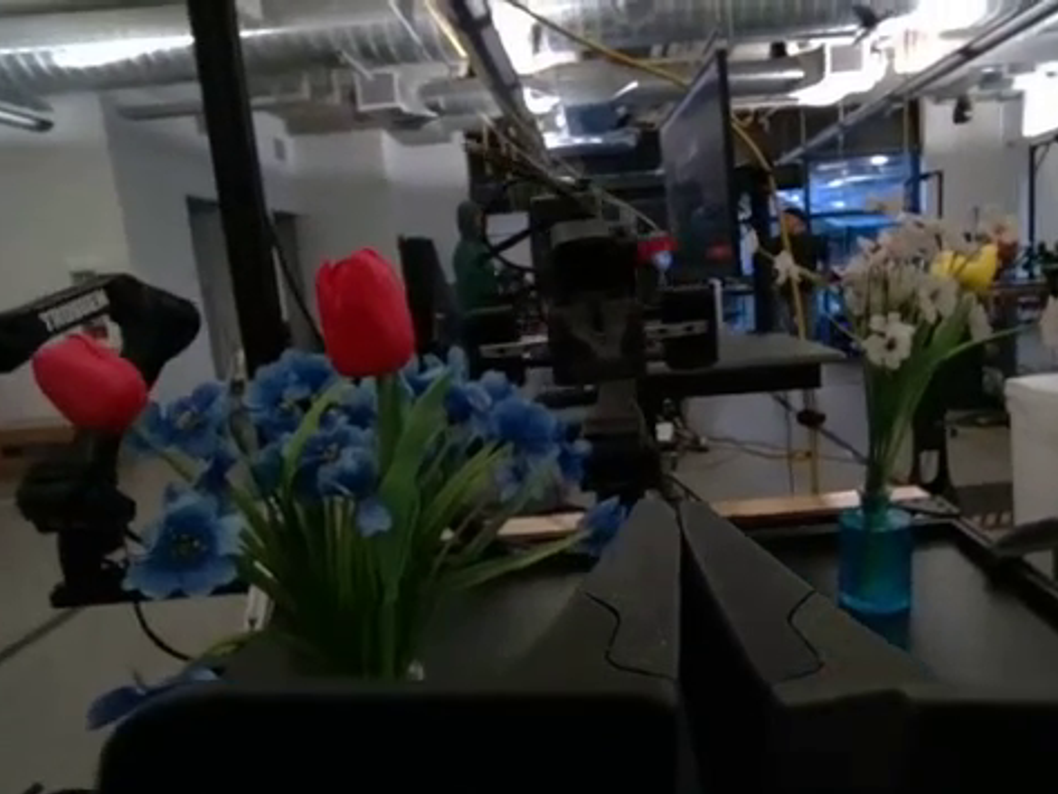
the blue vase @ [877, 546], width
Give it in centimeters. 6.1 centimeters
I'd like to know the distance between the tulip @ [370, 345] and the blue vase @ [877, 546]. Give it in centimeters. 51.5 centimeters
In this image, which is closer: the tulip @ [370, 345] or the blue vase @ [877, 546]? the tulip
